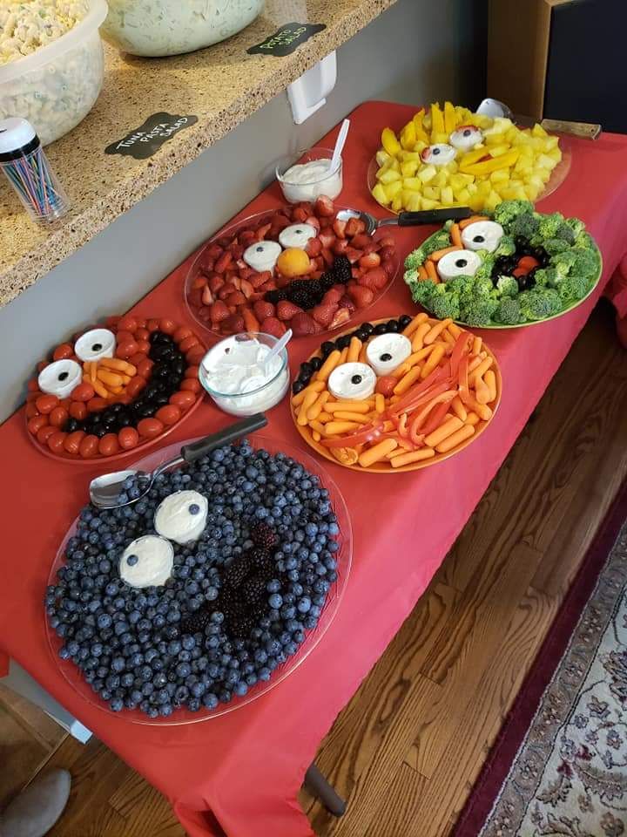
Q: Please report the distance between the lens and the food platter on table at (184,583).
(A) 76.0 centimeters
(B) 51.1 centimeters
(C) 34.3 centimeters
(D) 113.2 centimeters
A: (D)
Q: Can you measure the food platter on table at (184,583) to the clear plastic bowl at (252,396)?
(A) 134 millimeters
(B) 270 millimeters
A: (B)
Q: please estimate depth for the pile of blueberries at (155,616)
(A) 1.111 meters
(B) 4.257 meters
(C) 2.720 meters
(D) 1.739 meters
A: (A)
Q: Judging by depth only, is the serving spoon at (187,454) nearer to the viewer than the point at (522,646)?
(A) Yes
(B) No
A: (A)
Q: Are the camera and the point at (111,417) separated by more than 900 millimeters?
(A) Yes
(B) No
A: (A)
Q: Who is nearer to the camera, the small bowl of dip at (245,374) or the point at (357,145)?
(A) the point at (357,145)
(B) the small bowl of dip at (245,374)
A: (B)
